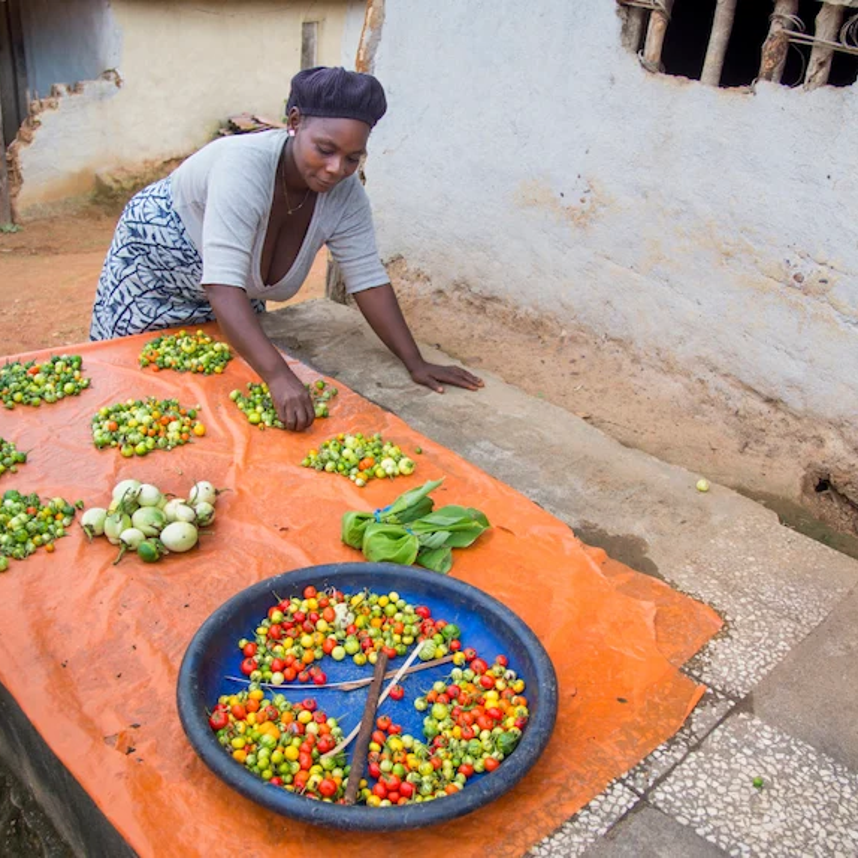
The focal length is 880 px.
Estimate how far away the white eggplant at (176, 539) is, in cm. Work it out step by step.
Edges: (158, 537), (198, 537)
True span ≈ 11.6 cm
Span in pixels = 198 - 158 = 40 px
Depth = focal length × true span / span in pixels = 880 × 11.6 / 40 = 255.2 cm
